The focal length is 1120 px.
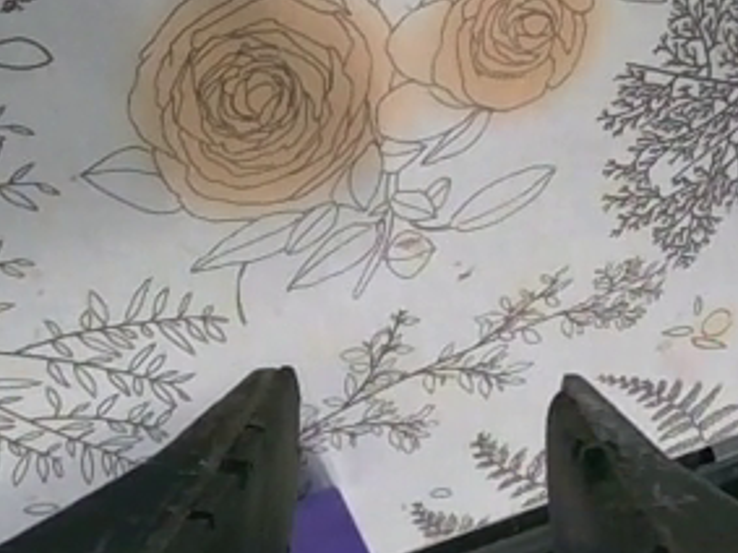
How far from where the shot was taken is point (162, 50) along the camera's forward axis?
0.159 m

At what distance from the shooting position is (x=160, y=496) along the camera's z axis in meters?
0.099

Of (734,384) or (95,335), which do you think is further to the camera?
(734,384)

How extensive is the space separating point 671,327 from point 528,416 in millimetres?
35

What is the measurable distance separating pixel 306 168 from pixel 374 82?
0.057 feet

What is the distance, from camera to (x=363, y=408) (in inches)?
8.31

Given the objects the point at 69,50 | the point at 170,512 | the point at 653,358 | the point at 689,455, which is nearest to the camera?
the point at 170,512

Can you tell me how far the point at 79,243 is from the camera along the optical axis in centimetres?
17.1

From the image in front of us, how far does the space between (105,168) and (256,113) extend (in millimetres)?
24

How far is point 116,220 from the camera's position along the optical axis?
0.171 meters

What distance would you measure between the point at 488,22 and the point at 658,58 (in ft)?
0.114

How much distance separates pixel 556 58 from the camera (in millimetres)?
182

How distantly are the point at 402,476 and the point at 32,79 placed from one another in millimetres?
111

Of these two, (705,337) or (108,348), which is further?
(705,337)

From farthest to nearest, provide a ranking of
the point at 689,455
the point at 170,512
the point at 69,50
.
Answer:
the point at 689,455, the point at 69,50, the point at 170,512

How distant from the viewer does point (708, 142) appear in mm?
204

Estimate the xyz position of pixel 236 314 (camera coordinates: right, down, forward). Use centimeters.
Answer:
(-2.2, 0.6, 18.9)

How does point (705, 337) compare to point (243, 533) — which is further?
point (705, 337)

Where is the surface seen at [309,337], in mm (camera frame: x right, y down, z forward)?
(-10, 11, 198)

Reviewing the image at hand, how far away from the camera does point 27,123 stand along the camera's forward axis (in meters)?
0.158

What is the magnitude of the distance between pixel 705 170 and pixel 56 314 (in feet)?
0.390

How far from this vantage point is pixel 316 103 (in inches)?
6.75

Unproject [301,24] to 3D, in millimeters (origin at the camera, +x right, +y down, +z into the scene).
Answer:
(-10, -37, 164)
